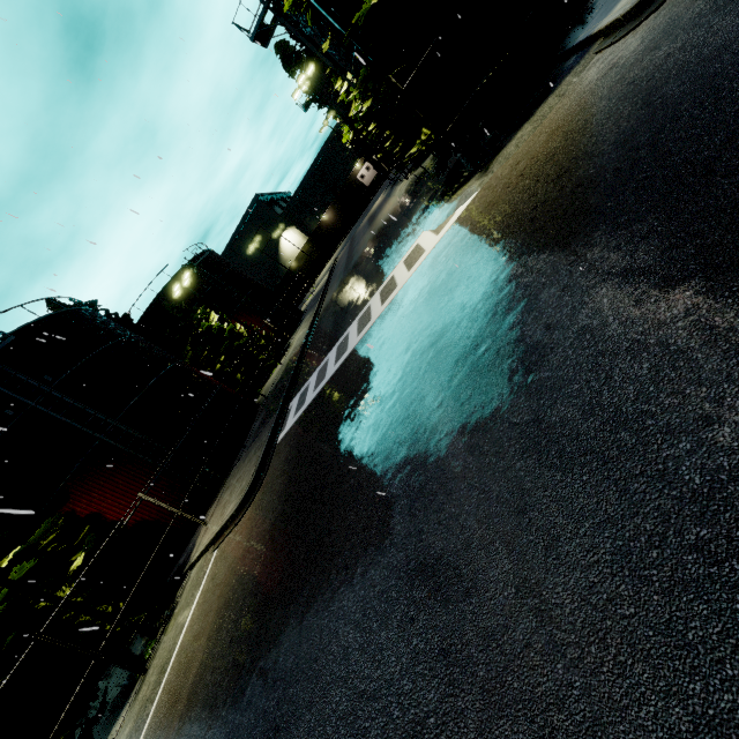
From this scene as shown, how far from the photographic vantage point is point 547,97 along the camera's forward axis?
9.48 m

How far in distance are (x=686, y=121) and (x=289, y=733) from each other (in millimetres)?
8580

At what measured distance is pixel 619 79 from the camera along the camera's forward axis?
22.1ft

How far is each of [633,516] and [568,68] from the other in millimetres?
11468

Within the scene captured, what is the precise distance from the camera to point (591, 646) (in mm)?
2320

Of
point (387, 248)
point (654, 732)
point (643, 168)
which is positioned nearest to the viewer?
point (654, 732)

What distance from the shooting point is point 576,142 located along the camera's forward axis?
6.73 meters

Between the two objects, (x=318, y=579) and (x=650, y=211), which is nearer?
(x=650, y=211)

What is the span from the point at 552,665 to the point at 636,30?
35.3ft

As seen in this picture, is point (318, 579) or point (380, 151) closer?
point (318, 579)

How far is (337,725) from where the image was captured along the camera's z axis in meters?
3.70

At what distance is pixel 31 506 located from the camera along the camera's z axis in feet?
51.5

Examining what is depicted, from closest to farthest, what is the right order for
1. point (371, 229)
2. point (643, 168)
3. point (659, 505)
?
point (659, 505)
point (643, 168)
point (371, 229)

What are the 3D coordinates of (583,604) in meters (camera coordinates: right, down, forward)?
(1.44, 1.58, 2.49)

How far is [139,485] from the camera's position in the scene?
693 inches

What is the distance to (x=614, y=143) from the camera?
5.57 m

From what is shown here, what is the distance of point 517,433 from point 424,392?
8.03 ft

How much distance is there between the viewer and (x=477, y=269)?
7.28 metres

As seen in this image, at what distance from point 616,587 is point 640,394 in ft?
4.84

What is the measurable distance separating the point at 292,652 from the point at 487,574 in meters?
3.54

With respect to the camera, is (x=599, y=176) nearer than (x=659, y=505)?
No

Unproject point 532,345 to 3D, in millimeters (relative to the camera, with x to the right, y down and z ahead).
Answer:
(1986, -288, 4492)

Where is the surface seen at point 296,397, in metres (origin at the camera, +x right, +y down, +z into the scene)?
(-3.24, 1.25, 16.34)
